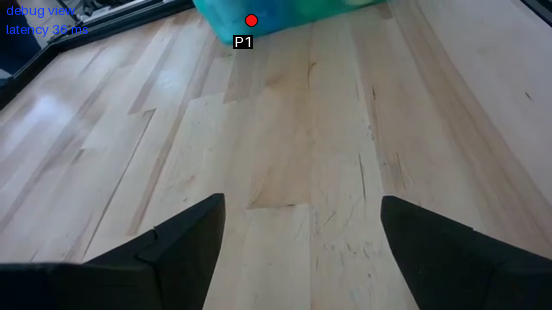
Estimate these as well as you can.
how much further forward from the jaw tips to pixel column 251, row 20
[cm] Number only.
26.8

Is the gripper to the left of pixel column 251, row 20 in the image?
no

